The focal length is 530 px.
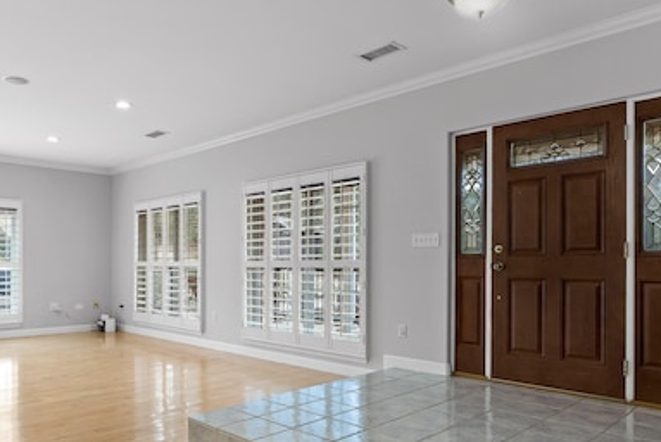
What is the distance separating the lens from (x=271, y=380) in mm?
4807

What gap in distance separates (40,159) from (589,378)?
7.43 m

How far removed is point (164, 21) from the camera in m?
3.54

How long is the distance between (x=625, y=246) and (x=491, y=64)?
5.56 feet

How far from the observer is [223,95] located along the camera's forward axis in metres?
5.13

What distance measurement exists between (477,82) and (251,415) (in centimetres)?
317

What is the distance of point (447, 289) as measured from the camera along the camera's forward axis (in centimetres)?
465

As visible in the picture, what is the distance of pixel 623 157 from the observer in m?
3.97

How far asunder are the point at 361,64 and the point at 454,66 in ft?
2.52

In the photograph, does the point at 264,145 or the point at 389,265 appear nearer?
the point at 389,265

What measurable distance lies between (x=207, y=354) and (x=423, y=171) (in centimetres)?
332

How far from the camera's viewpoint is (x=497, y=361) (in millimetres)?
4406

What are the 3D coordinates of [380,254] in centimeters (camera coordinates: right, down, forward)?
(44, 33, 508)

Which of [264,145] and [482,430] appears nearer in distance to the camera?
[482,430]

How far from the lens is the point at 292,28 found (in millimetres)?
3777

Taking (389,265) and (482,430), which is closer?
(482,430)

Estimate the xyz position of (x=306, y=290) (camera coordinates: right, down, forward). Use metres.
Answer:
(-0.27, 0.75, 5.62)

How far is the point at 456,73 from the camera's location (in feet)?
15.4

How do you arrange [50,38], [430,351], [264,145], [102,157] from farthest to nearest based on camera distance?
[102,157]
[264,145]
[430,351]
[50,38]

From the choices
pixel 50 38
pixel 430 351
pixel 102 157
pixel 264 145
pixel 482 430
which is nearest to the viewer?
pixel 482 430

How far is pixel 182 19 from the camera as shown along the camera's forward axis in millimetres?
3539

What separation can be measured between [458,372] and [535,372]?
61 cm

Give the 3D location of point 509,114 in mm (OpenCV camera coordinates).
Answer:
(1361, -806, 4452)
